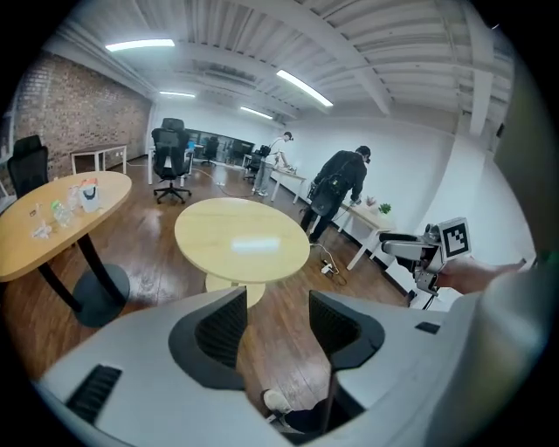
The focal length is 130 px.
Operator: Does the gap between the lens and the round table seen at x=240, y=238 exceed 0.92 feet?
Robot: Yep.
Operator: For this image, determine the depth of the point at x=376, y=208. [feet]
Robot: About 6.8 feet.
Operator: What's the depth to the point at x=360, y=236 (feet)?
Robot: About 8.1 feet.
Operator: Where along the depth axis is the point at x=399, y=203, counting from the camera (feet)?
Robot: About 5.8 feet.
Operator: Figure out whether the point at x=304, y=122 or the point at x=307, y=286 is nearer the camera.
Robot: The point at x=307, y=286.
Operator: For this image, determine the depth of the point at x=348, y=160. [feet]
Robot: About 4.5 feet.
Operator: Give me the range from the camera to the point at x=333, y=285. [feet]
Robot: About 4.4 feet.
